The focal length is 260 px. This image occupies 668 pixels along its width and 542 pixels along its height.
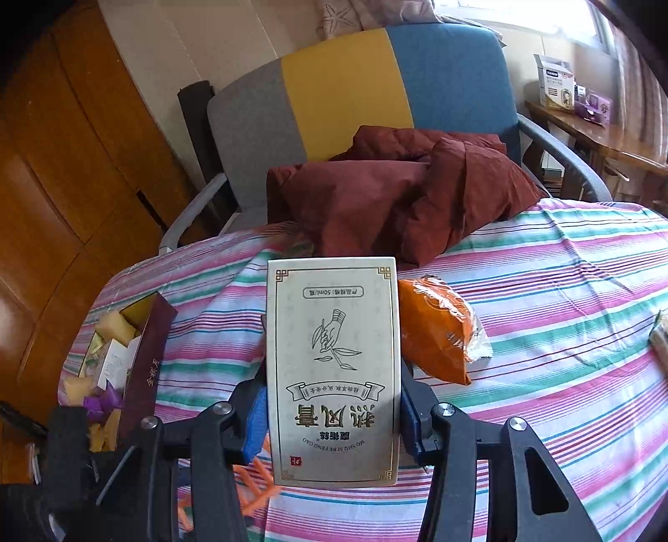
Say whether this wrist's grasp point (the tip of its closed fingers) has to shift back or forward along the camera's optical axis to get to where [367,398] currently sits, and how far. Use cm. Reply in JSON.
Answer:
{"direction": "back", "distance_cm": 4.0}

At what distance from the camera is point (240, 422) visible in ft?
0.231

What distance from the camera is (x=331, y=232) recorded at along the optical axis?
289 mm

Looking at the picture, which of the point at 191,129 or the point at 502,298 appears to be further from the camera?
the point at 191,129

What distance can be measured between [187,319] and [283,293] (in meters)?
0.328

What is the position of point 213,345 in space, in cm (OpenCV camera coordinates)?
(-15.2, 6.8, 29.9)

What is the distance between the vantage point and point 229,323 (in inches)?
12.50

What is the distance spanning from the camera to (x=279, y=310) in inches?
3.89

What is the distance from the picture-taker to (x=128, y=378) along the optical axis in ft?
0.784

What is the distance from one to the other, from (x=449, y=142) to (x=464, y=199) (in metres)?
0.087

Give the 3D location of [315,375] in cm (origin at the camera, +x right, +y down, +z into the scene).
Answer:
(-0.6, 3.1, 9.2)

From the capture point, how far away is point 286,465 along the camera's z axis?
8.2cm

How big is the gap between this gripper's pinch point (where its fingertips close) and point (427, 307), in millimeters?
87

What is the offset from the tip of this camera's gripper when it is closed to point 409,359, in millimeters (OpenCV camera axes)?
(61, 18, 69)

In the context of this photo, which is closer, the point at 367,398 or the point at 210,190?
the point at 367,398

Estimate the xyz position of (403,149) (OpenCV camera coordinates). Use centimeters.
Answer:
(16.4, -33.3, 51.8)

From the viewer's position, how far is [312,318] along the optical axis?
97 mm

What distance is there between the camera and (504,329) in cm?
20.8

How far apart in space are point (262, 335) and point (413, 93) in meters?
0.801

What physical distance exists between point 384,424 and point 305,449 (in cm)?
3.2

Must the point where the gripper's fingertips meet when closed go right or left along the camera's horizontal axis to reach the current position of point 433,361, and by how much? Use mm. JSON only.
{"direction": "right", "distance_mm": 72}

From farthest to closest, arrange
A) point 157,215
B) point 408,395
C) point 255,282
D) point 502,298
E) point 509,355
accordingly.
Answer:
point 157,215, point 255,282, point 502,298, point 509,355, point 408,395

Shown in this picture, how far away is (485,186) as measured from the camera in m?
0.247

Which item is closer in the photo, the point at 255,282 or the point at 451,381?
the point at 451,381

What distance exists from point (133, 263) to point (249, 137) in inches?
31.41

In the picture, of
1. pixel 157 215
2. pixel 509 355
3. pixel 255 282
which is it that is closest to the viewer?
pixel 509 355

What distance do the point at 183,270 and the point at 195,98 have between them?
3.028ft
